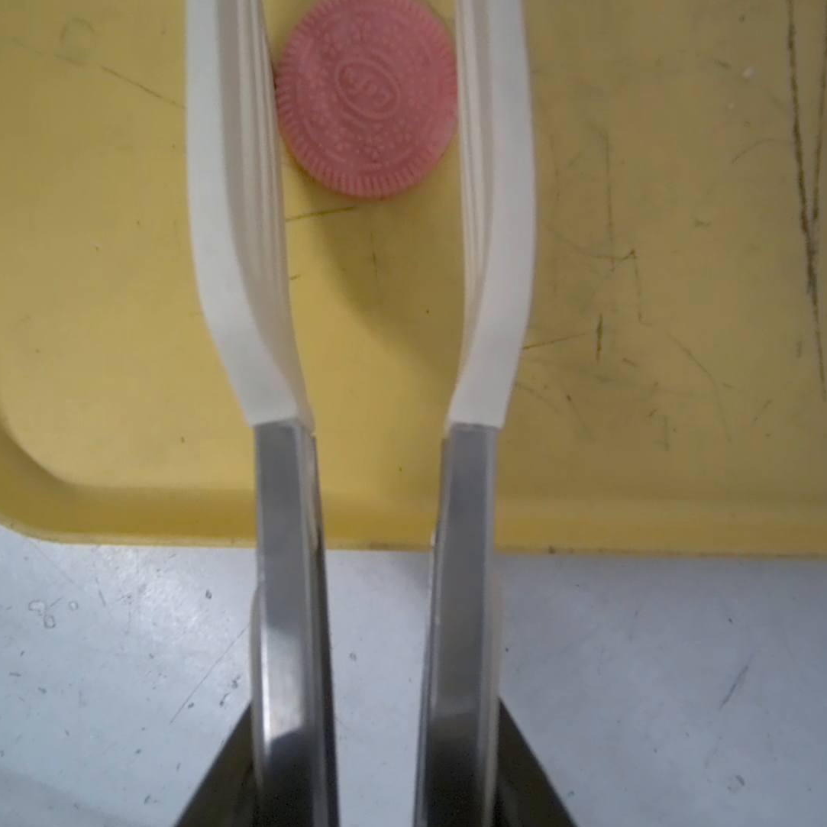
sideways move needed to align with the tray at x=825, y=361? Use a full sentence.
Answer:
The left-right offset of the tray with respect to the end effector is 114 millimeters right.
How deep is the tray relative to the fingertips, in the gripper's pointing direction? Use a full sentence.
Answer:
Looking down the gripper's axis, the fingertips are behind the tray by 62 millimeters.
